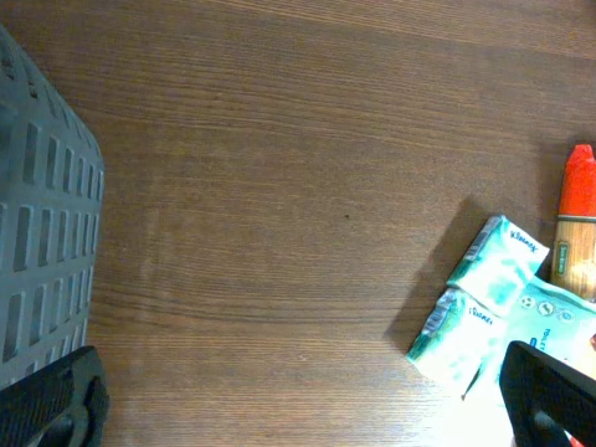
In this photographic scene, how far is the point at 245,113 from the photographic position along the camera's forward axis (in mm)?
348

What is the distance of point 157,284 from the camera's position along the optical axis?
333 millimetres

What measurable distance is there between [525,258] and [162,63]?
0.353 meters

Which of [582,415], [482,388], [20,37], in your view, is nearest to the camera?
[582,415]

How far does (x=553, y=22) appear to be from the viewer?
39.8cm

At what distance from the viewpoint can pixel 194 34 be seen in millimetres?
343

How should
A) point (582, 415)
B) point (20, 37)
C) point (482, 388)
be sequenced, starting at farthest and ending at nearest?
point (482, 388), point (20, 37), point (582, 415)

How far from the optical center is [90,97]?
12.93 inches

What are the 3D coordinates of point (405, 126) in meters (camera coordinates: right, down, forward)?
(0.099, -0.090, 0.371)

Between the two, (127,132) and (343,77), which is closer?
(127,132)

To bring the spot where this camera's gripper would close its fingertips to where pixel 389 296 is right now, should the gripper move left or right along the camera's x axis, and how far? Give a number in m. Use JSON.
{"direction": "right", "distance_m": 0.082}

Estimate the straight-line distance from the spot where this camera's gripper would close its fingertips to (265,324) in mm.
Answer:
258

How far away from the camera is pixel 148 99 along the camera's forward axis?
33.5 cm

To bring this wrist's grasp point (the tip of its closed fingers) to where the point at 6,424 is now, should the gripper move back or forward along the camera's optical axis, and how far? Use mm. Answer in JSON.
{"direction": "back", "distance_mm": 27}

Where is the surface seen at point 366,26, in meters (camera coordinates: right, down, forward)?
(0.063, -0.181, 0.367)

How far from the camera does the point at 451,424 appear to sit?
371 millimetres

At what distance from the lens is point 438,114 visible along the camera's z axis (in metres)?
0.376

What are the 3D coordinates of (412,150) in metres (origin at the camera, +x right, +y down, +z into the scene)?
(0.106, -0.067, 0.371)

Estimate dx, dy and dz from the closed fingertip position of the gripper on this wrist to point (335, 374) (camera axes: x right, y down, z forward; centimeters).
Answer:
(3.3, 9.9, 25.9)

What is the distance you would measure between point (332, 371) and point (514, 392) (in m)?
0.283

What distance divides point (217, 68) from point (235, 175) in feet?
0.304

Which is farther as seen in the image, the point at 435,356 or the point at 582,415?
the point at 435,356

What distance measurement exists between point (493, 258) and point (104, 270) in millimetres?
328

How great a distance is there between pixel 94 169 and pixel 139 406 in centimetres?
19.3

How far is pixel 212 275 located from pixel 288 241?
0.070 metres

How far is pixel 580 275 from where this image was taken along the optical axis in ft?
1.192
